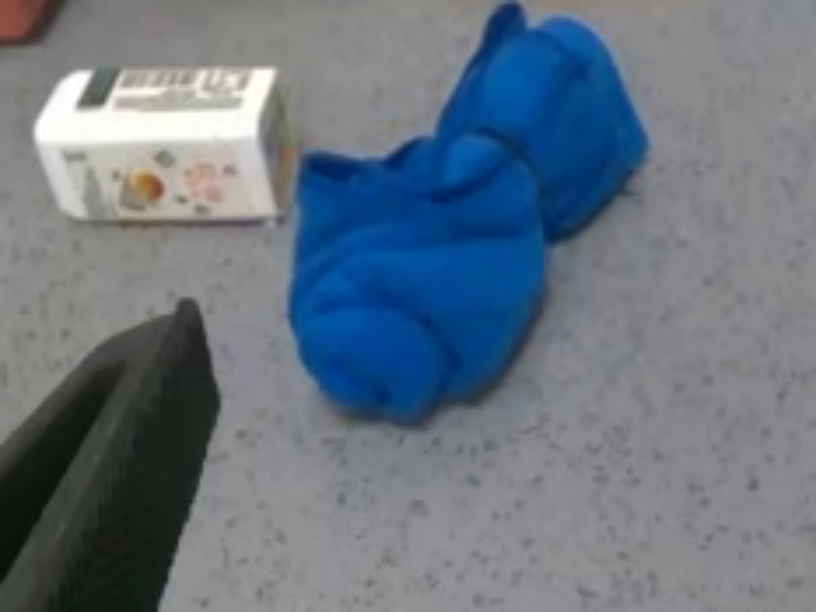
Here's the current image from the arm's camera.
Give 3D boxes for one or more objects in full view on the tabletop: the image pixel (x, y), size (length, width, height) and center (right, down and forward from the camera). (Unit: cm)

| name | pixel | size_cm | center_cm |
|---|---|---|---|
| blue cloth | [422, 267] | [7.8, 7.1, 5.2] | [0.4, -0.3, 34.5] |

